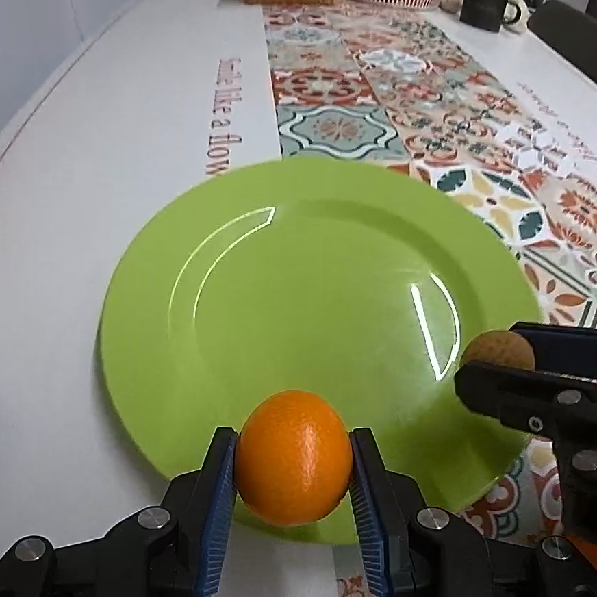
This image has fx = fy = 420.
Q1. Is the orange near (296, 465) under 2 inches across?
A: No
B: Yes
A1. B

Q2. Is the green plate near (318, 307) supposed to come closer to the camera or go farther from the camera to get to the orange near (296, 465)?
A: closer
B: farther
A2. A

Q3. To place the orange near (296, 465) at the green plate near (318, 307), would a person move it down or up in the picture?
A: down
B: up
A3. B

